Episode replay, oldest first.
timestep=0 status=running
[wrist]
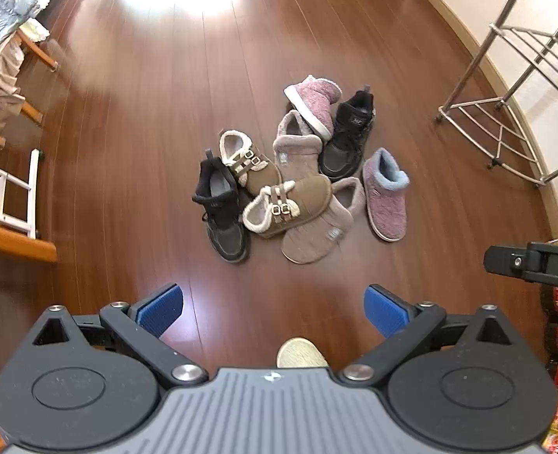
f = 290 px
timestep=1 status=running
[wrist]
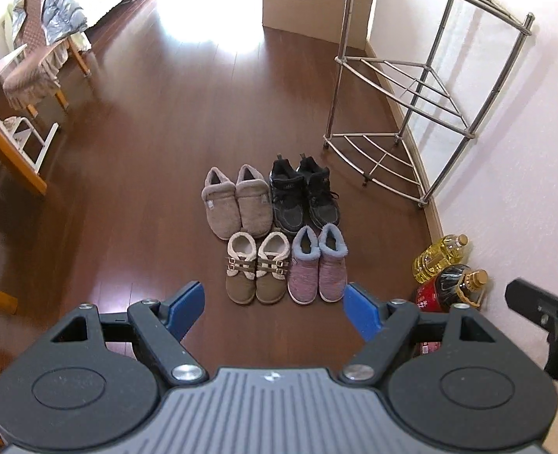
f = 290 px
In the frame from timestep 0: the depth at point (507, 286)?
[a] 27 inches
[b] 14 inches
a
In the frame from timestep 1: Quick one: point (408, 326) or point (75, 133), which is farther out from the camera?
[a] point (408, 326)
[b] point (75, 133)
b
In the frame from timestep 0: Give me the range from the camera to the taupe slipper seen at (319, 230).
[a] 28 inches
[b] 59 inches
a
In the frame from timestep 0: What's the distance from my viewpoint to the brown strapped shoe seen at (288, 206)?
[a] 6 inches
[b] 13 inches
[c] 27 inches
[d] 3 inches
c
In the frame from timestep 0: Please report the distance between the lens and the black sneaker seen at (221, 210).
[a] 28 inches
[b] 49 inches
a
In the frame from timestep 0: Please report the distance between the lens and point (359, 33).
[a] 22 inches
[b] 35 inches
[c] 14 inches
b
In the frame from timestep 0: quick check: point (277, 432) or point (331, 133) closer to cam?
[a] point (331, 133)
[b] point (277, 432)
b
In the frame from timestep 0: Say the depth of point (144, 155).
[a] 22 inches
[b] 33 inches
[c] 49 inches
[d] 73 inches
b
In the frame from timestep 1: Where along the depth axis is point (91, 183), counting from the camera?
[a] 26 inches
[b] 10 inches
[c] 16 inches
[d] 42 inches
d
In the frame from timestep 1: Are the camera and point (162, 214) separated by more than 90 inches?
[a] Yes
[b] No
b
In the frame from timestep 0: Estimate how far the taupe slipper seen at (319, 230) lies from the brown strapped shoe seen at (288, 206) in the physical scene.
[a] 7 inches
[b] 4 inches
b
